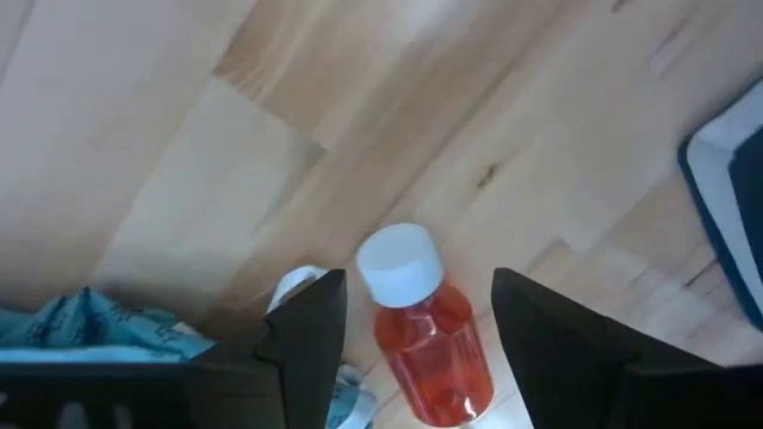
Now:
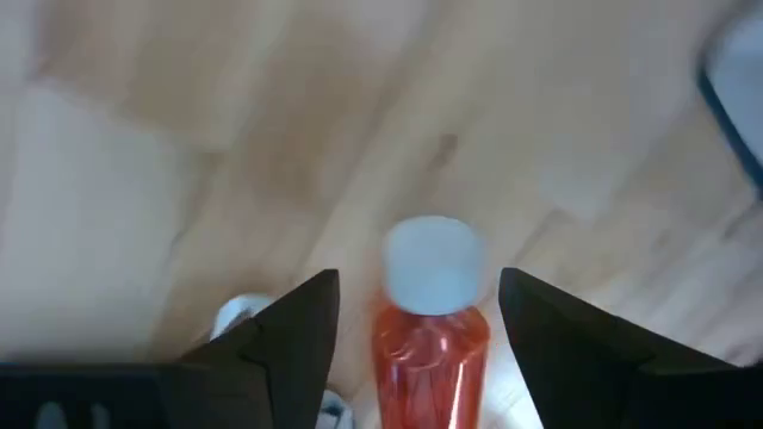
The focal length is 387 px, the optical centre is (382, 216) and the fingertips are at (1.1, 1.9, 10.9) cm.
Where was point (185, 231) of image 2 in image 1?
[275, 210]
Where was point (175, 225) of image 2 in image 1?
[272, 202]
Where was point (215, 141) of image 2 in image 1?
[323, 140]
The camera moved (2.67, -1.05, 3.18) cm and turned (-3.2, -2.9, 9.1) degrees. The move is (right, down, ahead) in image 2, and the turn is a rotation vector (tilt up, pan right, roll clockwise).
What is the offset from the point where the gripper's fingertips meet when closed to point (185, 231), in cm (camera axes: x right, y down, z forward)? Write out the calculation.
In image 1: (275, 210)
Lens distortion: small
Corrected for the turn = (275, 210) rotated by (3.2, 2.9, -9.1) degrees = (294, 204)
Shift in x = 294 − 185 = 109 px
Pixels from centre = 294 − 382 = -88 px
Depth = (focal length × move right − pixels from centre × move ahead) / shift = (387 × 2.67 − (-88) × 3.18) / 109 = (1033.29 − (-279.84)) / 109 = 1313.13 / 109 = 12.0 cm
Right of the camera = (x − centre x) × depth / focal length = (185 − 382) × 12.0 / 387 = -6.1 cm
Down from the camera = (y − centre y) × depth / focal length = (231 − 216) × 12.0 / 387 = 0.5 cm
Offset = (right, down, depth) − fingertips = (-6.1, 0.5, 12.0) − (1.1, 1.9, 10.9) = (-7.2, -1.4, 1.1) cm
Between the fingers? no
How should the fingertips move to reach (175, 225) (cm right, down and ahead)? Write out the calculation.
In image 1: (272, 202)
Lens distortion: small
Corrected for the turn = (272, 202) rotated by (3.2, 2.9, -9.1) degrees = (290, 197)
Shift in x = 290 − 175 = 115 px
Pixels from centre = 290 − 382 = -92 px
Depth = (focal length × move right − pixels from centre × move ahead) / shift = (387 × 2.67 − (-92) × 3.18) / 115 = (1033.29 − (-292.56)) / 115 = 1325.85 / 115 = 11.5 cm
Right of the camera = (x − centre x) × depth / focal length = (175 − 382) × 11.5 / 387 = -6.2 cm
Down from the camera = (y − centre y) × depth / focal length = (225 − 216) × 11.5 / 387 = 0.3 cm
Offset = (right, down, depth) − fingertips = (-6.2, 0.3, 11.5) − (1.1, 1.9, 10.9) = (-7.3, -1.6, 0.6) cm
Between the fingers? no
